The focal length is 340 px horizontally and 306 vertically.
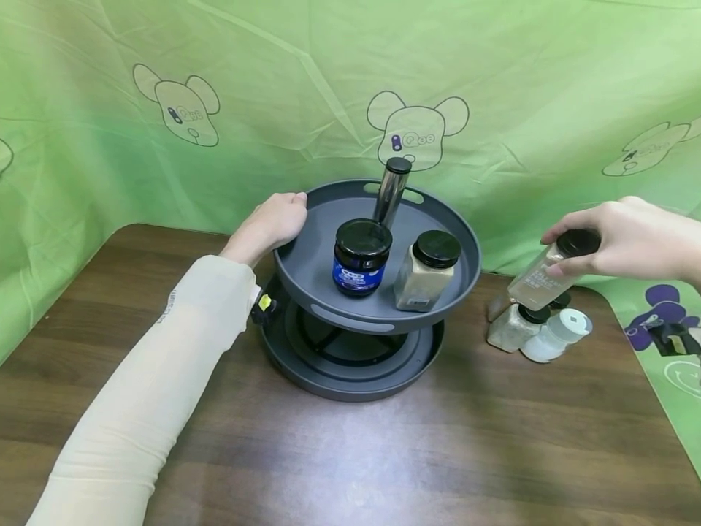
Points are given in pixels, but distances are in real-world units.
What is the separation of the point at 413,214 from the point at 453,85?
0.179 metres

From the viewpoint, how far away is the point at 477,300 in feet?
2.129

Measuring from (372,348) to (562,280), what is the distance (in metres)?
0.295

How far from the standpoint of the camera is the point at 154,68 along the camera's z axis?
1.389 feet

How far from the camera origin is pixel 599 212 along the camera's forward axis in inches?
11.49

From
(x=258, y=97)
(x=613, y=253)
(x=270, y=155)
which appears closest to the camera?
(x=613, y=253)

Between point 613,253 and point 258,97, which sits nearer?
point 613,253

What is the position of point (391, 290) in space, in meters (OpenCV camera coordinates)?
(0.048, 0.036, 0.401)

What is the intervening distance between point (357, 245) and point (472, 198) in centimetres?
25.4

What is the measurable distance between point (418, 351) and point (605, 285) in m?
0.431

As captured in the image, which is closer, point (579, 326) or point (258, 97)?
point (258, 97)

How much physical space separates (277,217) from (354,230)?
9.0 cm

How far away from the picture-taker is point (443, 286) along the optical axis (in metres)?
0.343

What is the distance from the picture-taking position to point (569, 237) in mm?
337

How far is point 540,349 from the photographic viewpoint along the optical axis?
0.554 metres

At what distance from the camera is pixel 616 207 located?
11.16 inches

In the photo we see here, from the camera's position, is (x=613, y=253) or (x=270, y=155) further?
(x=270, y=155)

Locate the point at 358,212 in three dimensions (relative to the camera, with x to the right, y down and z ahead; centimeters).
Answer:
(1.1, -8.1, 48.0)

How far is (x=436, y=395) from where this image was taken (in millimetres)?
517

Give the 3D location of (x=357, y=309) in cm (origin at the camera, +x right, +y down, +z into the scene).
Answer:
(0.8, 5.8, 37.5)

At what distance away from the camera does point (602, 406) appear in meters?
0.531

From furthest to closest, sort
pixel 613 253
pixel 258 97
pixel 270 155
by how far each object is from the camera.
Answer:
1. pixel 270 155
2. pixel 258 97
3. pixel 613 253

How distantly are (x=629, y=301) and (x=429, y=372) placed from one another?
0.441 metres
